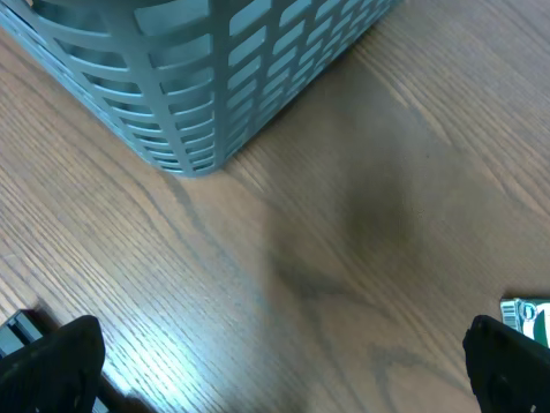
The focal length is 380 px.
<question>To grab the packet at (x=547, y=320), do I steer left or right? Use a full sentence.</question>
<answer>To grasp the packet at (x=547, y=320), the jaws have to slide right.</answer>
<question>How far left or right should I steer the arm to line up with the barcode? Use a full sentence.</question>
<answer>The lateral move that lines the hand up with the barcode is 21.1 cm right.</answer>
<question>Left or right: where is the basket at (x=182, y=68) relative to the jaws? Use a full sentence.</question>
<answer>In the photo, the basket is found to the left of the gripper.</answer>
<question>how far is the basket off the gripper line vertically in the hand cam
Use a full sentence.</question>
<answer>From the hand camera's perspective, the basket is offset from the gripper centerline by 5.4 cm up.</answer>
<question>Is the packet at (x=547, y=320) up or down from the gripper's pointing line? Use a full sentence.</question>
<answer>For pointing at the packet at (x=547, y=320), the required vertical shift in gripper coordinates is down.</answer>
